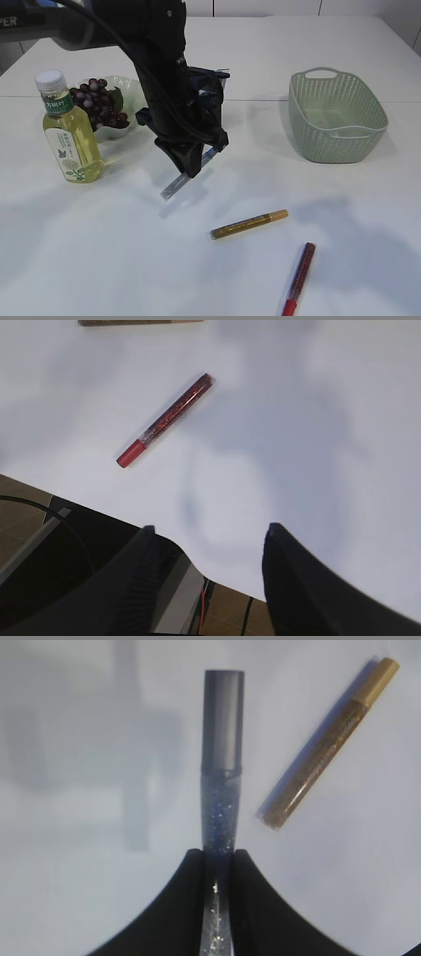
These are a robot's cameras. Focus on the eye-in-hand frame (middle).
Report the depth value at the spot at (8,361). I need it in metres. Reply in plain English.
The depth is 0.352 metres.
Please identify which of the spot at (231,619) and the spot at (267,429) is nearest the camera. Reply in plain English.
The spot at (267,429) is nearer the lens.
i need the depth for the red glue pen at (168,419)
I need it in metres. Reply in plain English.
0.331 metres or so.
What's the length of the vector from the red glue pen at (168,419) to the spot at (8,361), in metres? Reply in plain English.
My estimate is 0.188 metres.
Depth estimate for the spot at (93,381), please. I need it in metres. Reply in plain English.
Roughly 0.346 metres from the viewpoint.
